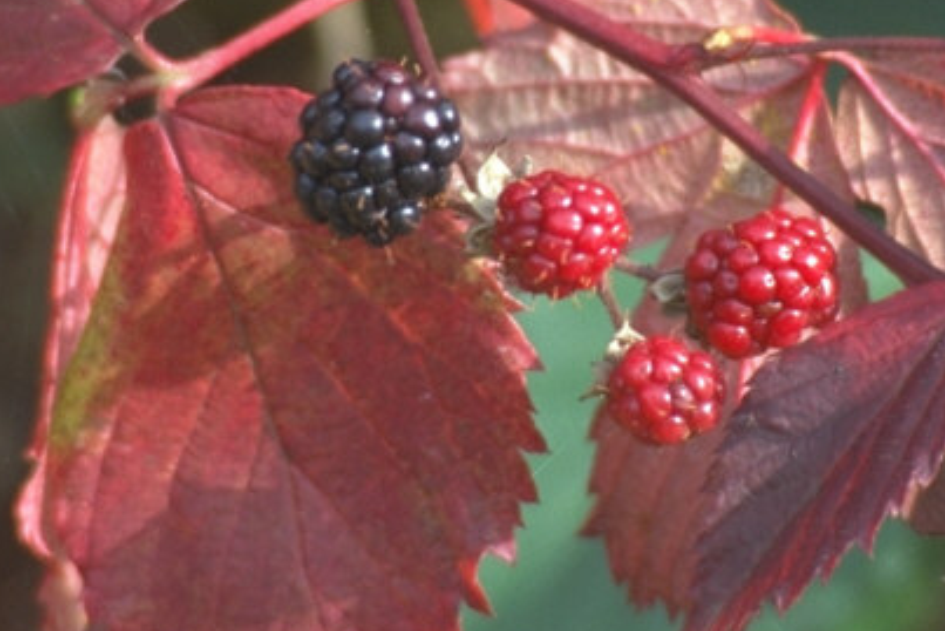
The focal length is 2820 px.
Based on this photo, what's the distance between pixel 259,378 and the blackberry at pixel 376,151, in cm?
3.0 centimeters
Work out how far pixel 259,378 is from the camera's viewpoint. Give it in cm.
23.2 centimeters
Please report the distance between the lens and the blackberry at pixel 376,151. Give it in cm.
21.2 centimeters
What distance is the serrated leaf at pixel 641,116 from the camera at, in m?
0.243 meters
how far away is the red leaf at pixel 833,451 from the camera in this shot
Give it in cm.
21.2 centimeters
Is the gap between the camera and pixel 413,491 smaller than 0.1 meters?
nope
